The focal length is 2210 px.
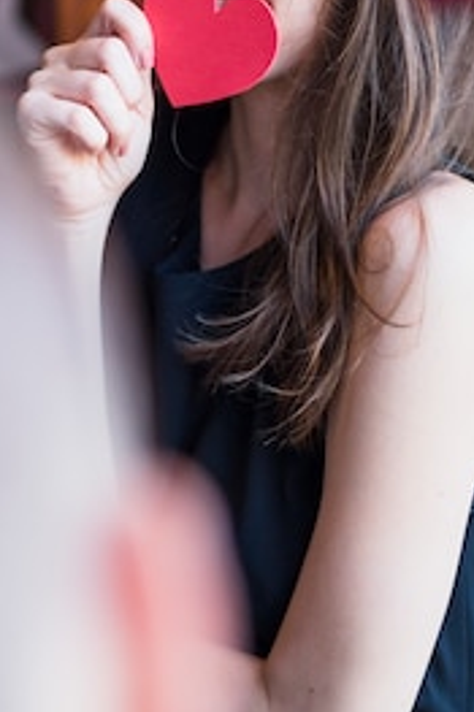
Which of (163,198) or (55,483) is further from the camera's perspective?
(163,198)

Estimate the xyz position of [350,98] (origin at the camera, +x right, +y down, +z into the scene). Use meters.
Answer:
(0.07, -0.16, 1.40)

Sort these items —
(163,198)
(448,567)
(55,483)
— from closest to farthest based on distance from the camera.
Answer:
(55,483), (448,567), (163,198)

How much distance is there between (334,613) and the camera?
1.27 meters

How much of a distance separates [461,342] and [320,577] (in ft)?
0.54

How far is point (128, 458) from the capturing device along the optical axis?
1.48 metres

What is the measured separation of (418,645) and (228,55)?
0.38 meters

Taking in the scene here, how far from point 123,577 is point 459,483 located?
33.5 inches

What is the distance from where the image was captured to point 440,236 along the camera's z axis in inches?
52.7

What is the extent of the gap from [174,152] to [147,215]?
51 mm

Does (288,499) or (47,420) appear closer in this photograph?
(47,420)

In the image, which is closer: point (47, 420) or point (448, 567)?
point (47, 420)

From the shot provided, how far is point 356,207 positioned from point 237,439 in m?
0.18

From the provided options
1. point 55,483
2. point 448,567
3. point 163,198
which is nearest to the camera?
point 55,483

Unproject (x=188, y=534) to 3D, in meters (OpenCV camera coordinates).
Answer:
(-0.01, 0.04, 0.51)

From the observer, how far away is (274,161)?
148 centimetres

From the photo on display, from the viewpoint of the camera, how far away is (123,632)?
49cm

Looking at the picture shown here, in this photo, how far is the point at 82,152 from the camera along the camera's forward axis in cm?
144

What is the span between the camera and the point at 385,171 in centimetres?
138

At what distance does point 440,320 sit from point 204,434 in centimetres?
23

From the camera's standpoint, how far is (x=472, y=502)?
1.41m

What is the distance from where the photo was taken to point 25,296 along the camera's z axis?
468mm

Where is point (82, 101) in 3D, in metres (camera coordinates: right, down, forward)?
(-0.10, -0.16, 1.42)
